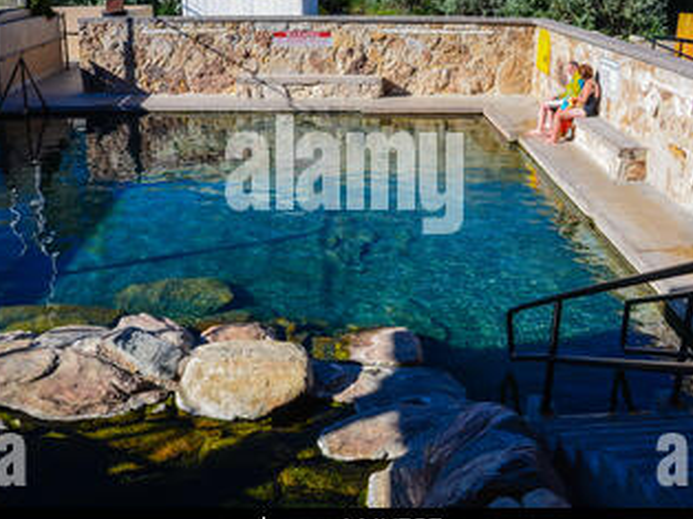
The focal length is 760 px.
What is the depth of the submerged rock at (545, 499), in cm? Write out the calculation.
Opposite edges: (520, 503), (570, 503)
Real span ≈ 19.4 cm
Apparent span = 570 - 520 = 50 px
Distance from the camera = focal length × real span / apparent span = 760 × 19.4 / 50 = 294.9 cm
